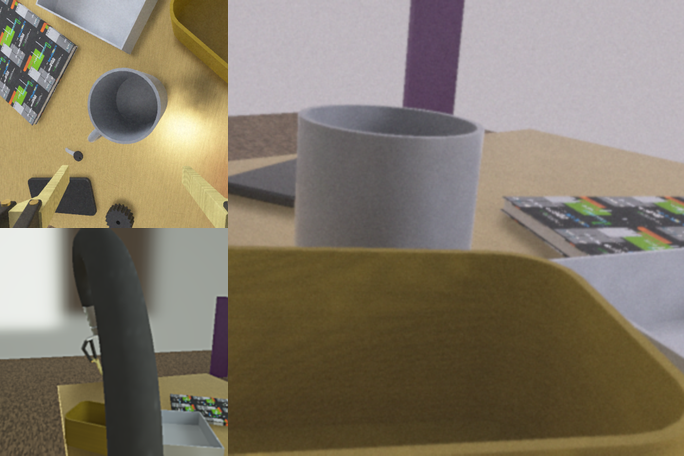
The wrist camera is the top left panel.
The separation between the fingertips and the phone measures 0.229 metres.
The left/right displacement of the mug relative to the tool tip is 0.008 metres right.
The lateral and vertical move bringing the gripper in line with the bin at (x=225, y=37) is 0.125 metres right and 0.132 metres up.
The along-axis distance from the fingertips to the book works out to 0.197 metres.
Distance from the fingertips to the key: 0.191 metres.
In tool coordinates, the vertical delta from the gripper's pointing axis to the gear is 0.137 metres down.
